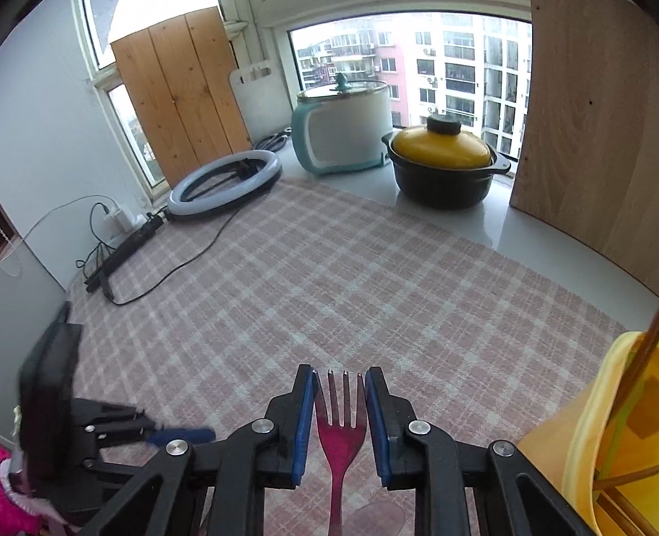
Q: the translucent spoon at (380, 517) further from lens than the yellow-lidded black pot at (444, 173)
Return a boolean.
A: False
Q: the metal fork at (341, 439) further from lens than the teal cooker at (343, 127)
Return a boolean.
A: False
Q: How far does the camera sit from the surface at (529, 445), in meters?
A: 0.139m.
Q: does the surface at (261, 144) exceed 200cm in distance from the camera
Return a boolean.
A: False
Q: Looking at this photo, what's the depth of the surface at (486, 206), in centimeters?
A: 37.3cm.
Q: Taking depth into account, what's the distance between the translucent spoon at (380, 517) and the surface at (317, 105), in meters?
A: 0.517m.
